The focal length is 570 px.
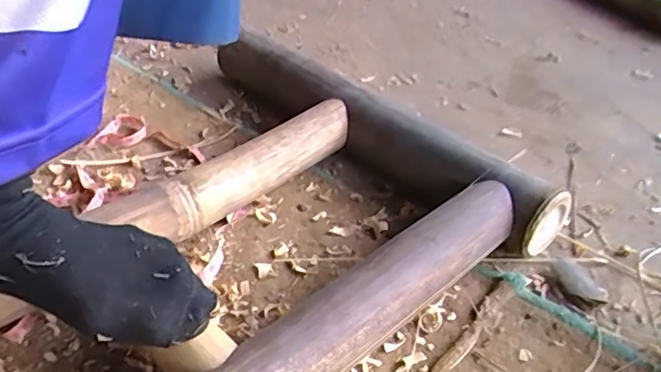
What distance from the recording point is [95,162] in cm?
63.6

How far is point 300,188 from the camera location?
0.63 meters

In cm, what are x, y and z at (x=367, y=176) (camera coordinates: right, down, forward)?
(4.1, -1.0, 64.4)

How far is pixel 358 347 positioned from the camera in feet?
1.39

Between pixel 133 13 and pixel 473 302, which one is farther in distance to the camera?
pixel 473 302

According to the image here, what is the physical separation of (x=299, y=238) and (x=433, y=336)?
163 millimetres

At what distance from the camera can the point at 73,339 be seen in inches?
18.36

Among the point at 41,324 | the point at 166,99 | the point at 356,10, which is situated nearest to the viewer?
the point at 41,324

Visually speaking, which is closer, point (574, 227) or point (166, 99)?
point (574, 227)

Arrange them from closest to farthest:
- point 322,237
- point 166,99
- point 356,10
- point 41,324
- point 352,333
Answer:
point 352,333
point 41,324
point 322,237
point 166,99
point 356,10

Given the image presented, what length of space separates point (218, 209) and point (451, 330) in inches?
9.53

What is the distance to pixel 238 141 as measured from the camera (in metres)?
0.69

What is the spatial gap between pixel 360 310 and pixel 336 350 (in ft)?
0.12

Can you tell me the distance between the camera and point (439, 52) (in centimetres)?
88.2

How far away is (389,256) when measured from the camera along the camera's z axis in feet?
1.53

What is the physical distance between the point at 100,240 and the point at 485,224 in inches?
12.57

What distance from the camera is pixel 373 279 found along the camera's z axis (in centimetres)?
44.4

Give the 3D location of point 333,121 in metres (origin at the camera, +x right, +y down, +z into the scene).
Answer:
(0.003, -0.072, 0.635)

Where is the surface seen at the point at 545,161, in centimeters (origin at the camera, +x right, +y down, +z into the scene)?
(26.5, -3.1, 70.6)

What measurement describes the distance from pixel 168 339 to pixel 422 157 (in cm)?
31.9

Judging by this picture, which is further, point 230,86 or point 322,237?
point 230,86

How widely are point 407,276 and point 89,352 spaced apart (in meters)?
0.26

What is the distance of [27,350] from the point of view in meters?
0.46
